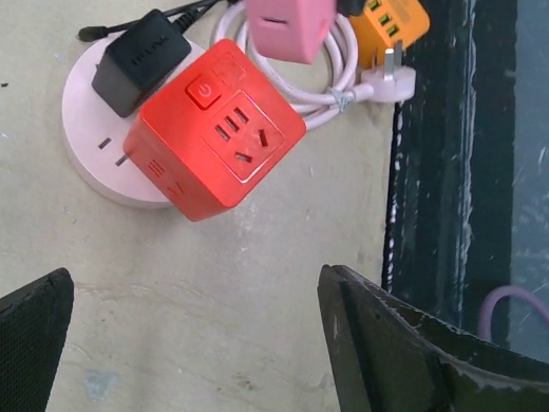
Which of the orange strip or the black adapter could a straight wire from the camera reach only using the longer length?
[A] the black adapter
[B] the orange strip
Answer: B
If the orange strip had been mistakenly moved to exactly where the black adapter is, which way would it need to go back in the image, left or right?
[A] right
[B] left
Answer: A
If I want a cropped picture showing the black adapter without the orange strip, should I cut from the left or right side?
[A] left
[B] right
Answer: B
